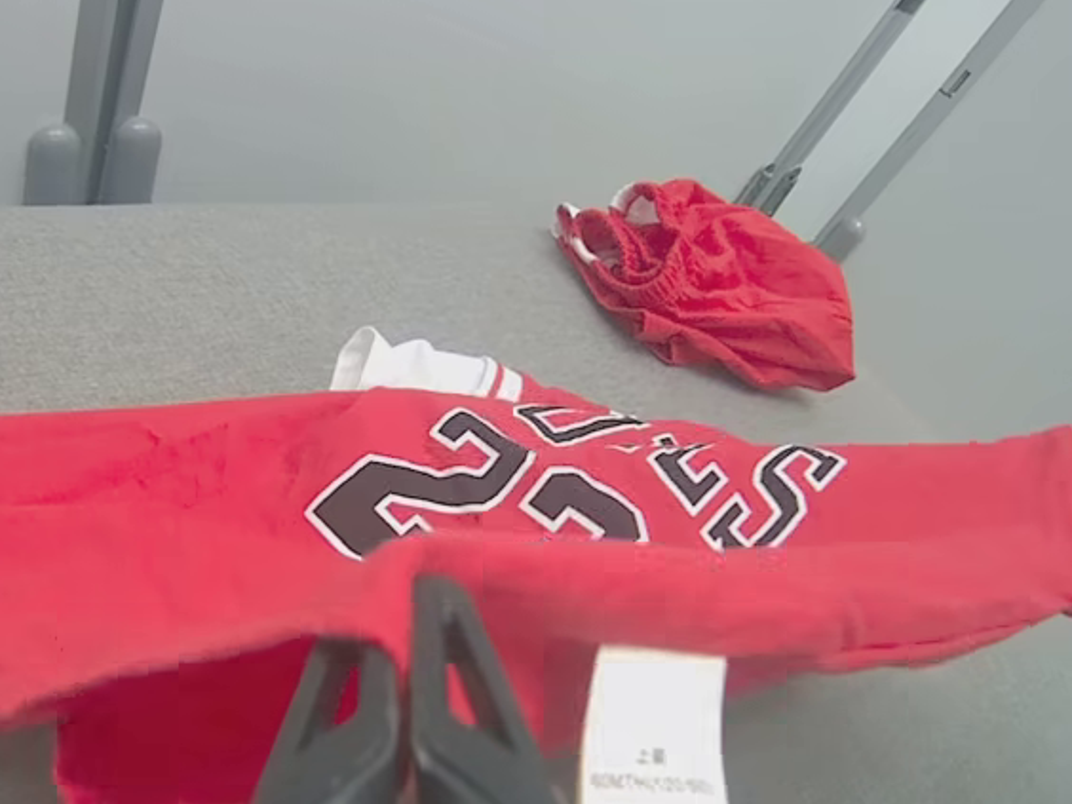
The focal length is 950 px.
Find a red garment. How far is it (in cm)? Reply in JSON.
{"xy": [721, 289], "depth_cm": 57.2}
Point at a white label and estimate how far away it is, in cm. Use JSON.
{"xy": [654, 768], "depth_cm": 13.5}
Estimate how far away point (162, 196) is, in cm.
84.3
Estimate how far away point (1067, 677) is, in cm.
54.2
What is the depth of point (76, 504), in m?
0.310
